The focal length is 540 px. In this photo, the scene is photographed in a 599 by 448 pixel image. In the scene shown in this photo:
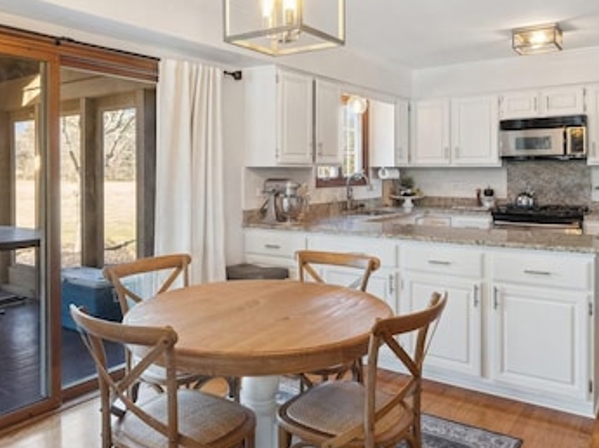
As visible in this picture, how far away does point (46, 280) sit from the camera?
2975mm

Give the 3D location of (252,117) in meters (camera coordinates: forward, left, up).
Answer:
(4.11, 0.36, 0.83)

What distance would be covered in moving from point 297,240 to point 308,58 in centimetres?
145

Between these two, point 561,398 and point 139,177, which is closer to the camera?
point 561,398

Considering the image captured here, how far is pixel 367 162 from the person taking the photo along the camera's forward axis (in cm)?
590

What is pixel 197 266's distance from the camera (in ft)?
11.9

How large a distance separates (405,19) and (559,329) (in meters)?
2.35

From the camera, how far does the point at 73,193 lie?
318cm

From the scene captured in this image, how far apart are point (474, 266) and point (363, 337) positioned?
60.6 inches

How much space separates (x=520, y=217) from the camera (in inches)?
206

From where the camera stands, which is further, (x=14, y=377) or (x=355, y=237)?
(x=355, y=237)

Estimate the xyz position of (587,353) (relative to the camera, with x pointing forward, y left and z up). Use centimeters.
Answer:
(295, -150, -67)

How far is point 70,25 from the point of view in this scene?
288cm

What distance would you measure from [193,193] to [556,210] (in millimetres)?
3534

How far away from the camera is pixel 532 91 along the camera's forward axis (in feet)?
17.2

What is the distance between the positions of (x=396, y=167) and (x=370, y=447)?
457 cm

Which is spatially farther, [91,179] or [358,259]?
[91,179]

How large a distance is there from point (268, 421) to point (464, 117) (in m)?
4.20

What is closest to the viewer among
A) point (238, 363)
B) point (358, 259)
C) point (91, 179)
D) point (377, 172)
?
point (238, 363)

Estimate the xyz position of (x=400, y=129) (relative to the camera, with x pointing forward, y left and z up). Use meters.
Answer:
(5.85, -1.09, 1.04)

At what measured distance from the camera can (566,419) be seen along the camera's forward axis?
3006 mm

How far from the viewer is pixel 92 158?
132 inches

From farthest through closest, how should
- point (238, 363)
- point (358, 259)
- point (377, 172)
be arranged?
point (377, 172) > point (358, 259) > point (238, 363)
